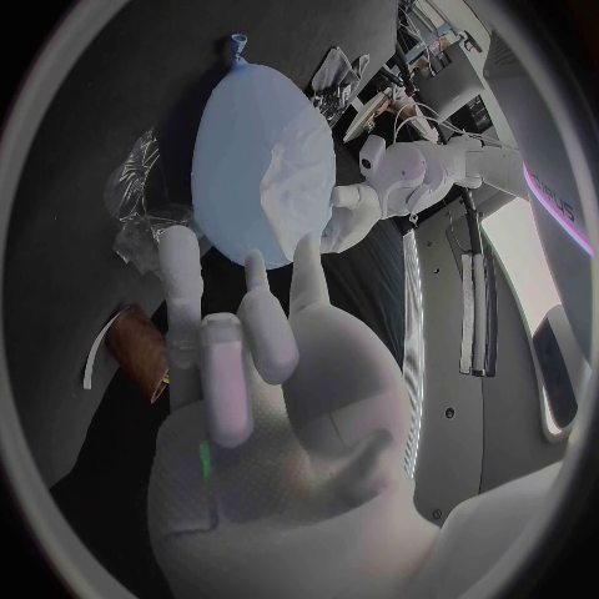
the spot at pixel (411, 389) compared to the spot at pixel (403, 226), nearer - the spot at pixel (411, 389)
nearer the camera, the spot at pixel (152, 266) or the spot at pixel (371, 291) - the spot at pixel (152, 266)
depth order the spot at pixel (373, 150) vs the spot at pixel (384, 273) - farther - the spot at pixel (384, 273)
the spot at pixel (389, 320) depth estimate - 1.39 meters
